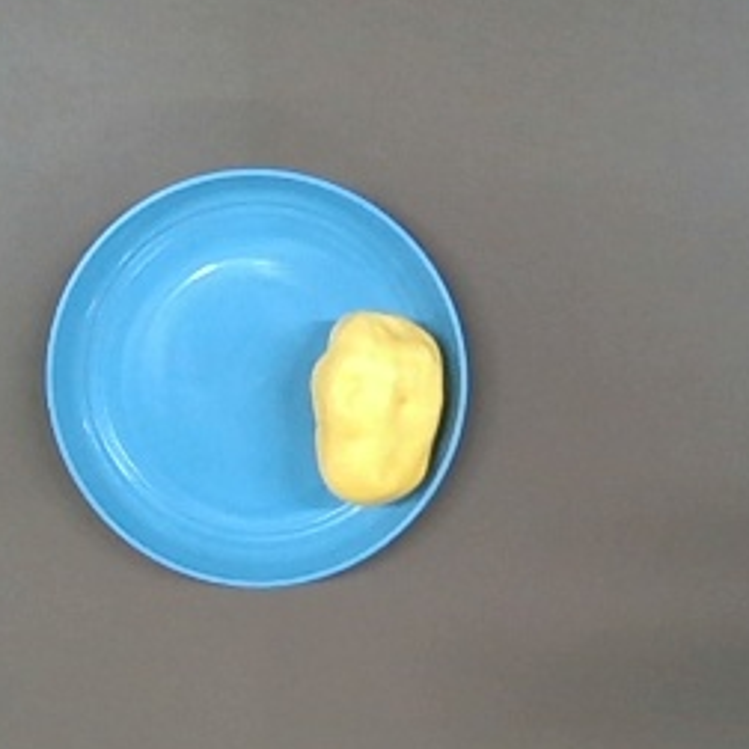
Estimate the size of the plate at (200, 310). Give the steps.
True size ≈ 20.1 cm
Edges: (258, 170), (258, 587)
Size in pixels = 587 − 170 = 417 px
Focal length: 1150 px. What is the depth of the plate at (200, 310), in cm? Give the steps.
Depth = focal length × true size / size in pixels = 1150 × 20.1 / 417 = 55.4 cm
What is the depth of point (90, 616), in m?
0.587
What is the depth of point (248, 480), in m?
0.570
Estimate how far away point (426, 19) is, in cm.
54.1
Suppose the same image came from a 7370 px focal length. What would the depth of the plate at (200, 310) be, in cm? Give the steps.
Depth = focal length × true size / size in pixels = 7370 × 20.1 / 417 = 355.2 cm
